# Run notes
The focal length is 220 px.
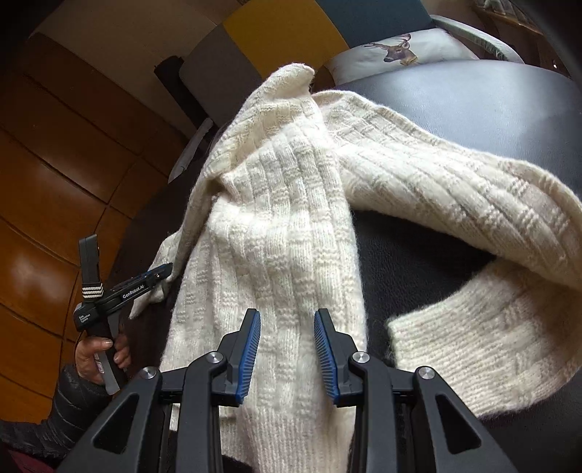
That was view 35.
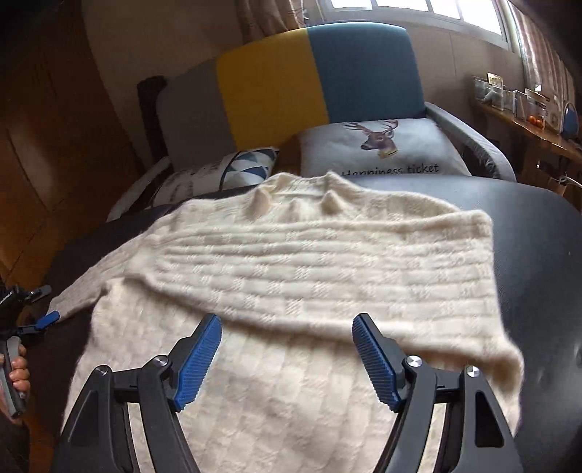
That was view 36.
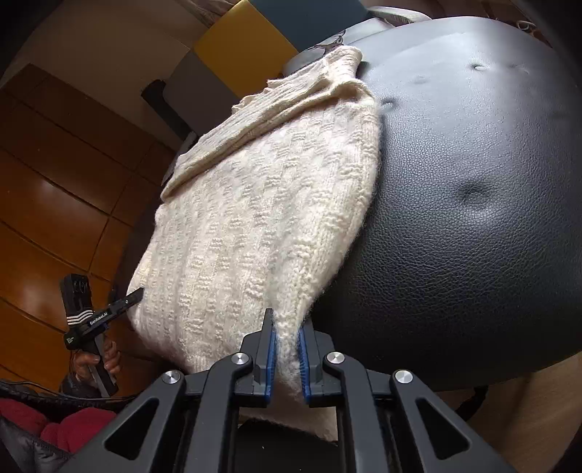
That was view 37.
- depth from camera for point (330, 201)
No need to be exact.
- approx. 14 centimeters
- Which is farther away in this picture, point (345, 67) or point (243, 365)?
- point (345, 67)
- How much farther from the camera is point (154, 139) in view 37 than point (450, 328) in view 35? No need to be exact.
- 126 centimeters
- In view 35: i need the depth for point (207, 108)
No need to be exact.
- approx. 92 centimeters
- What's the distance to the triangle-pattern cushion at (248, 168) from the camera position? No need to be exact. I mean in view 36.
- approx. 66 centimeters
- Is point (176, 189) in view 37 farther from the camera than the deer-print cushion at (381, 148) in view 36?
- no
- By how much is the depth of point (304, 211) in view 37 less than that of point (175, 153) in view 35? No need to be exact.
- 116 centimeters
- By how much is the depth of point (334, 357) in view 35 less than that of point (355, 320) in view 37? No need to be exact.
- 3 centimeters
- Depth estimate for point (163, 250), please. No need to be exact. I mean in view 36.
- approx. 25 centimeters
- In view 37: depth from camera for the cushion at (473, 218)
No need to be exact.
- approx. 9 centimeters
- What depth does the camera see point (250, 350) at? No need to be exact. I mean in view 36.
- approx. 16 centimeters
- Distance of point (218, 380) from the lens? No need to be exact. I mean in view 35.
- approx. 7 centimeters
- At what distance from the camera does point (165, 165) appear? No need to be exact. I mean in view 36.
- approx. 87 centimeters
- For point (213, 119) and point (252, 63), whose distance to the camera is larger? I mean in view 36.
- point (213, 119)
